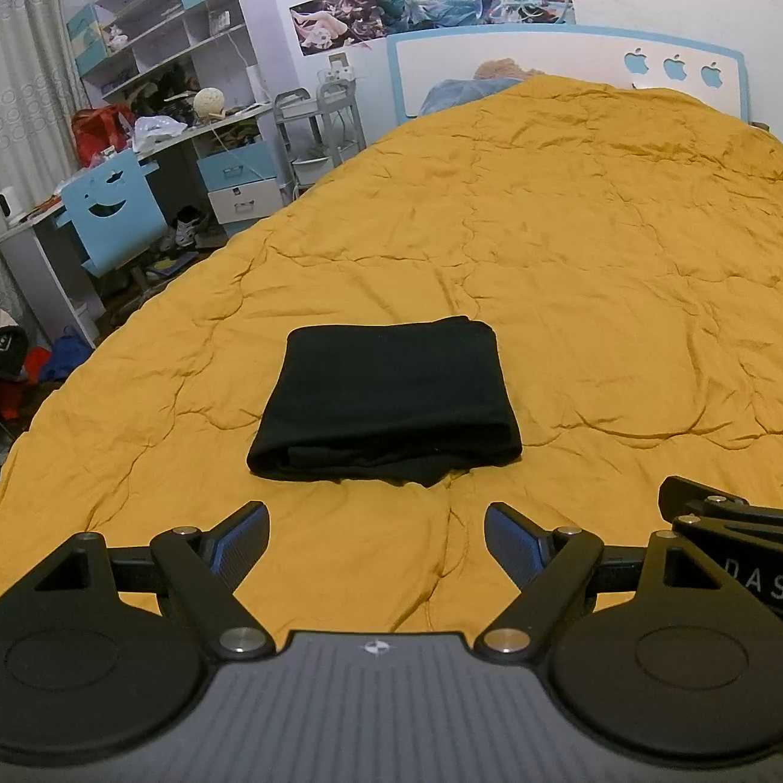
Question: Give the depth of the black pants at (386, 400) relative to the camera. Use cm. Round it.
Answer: 42

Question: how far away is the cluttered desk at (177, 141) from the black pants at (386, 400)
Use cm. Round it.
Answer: 199

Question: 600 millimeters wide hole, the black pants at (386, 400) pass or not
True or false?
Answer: True

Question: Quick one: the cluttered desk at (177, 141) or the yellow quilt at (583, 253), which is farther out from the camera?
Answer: cluttered desk

